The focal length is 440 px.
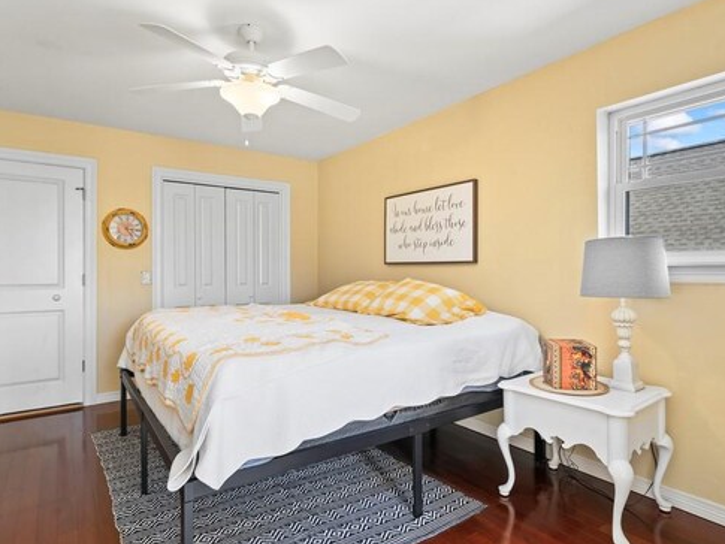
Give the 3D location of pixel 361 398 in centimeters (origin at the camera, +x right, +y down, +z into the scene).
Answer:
(0, 52, 182)

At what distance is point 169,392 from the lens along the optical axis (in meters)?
1.84

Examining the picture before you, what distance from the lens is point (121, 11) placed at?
83.5 inches

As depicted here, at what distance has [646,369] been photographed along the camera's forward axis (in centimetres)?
217

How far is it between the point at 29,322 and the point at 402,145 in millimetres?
3349

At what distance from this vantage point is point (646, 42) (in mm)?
2183

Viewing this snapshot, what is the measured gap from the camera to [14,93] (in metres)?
3.14

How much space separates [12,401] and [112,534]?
2321mm

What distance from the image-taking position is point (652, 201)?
2222 millimetres

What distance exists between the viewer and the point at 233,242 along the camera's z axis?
14.8 ft

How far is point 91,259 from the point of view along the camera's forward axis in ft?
12.5

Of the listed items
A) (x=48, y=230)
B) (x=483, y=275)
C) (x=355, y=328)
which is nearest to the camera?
(x=355, y=328)

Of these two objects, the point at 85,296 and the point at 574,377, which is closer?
the point at 574,377

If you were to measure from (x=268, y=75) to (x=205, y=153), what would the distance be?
98.0 inches

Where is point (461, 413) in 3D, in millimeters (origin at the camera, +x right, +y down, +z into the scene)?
(511, 728, 2243)

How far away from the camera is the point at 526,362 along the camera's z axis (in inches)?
99.6

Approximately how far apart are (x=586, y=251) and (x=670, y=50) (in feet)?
3.51

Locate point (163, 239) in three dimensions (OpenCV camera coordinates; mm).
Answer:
(-1823, -294, 4153)

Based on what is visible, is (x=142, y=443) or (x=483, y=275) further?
(x=483, y=275)

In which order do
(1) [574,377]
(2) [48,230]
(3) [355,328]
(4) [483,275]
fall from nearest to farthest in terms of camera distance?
(1) [574,377], (3) [355,328], (4) [483,275], (2) [48,230]

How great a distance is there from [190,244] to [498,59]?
10.3ft

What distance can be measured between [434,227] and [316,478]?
1.99 meters

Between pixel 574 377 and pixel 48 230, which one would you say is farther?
pixel 48 230
